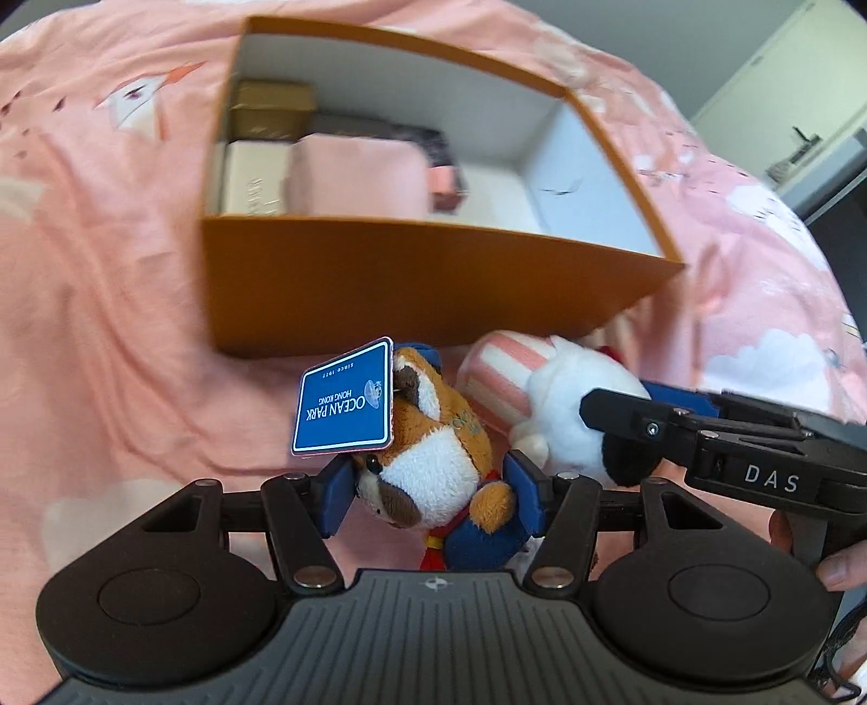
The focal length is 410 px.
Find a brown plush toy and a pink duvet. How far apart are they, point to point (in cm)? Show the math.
Brown plush toy: pixel (434, 480), depth ≈ 12.7 cm
Pink duvet: pixel (118, 405), depth ≈ 15.0 cm
Offset in the image plane ≈ 15.3 cm
Depth offset = 15.0 - 12.7 = 2.3 cm
Straight-line distance = √(offset in the image plane² + depth offset²) = √(15.3² + 2.3²) = 15.5 cm
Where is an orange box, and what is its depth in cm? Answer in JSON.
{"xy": [555, 238], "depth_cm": 17.6}
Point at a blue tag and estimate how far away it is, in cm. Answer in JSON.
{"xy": [359, 422], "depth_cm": 12.8}
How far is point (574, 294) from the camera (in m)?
0.24
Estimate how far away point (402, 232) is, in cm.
14.8
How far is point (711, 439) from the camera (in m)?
0.12
